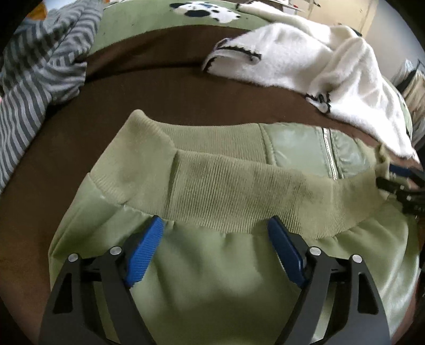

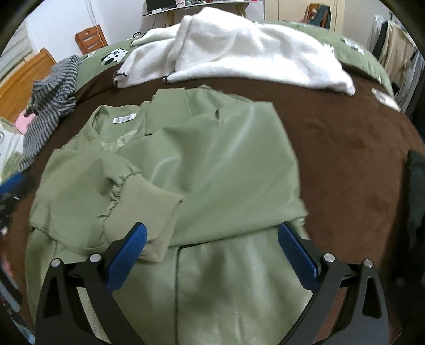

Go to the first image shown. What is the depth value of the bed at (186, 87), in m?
I'd estimate 0.203 m.
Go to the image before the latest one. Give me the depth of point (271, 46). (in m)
Maybe 0.179 m.
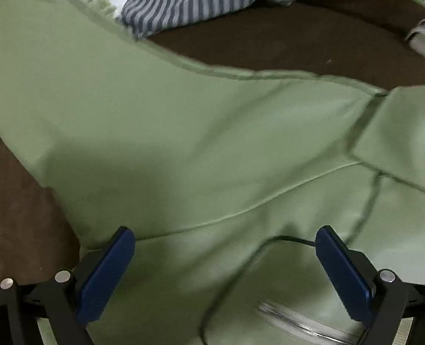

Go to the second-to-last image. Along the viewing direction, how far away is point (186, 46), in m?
0.310 m from the camera.
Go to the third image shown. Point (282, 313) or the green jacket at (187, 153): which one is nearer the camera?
Pretty sure it's point (282, 313).
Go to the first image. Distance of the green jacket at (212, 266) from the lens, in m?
It's 0.090 m away.
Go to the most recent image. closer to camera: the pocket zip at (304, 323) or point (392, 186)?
That would be the pocket zip at (304, 323).
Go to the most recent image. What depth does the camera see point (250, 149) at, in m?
Its depth is about 0.168 m.
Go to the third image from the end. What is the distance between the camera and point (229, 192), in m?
The depth is 0.110 m.
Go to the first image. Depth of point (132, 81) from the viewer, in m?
It's about 0.205 m away.
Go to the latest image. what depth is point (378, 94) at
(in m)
The depth is 0.175 m.
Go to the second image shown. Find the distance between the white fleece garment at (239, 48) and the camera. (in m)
Roughly 0.337 m from the viewpoint.
